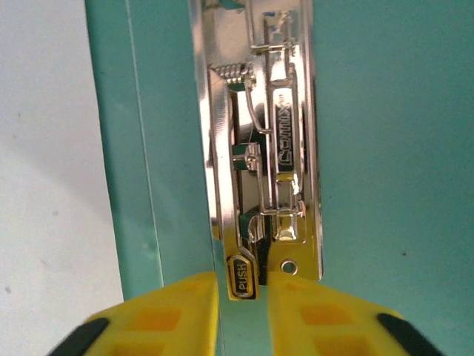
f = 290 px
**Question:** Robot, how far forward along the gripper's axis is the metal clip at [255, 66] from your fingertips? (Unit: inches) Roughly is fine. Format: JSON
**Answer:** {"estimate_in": 1}

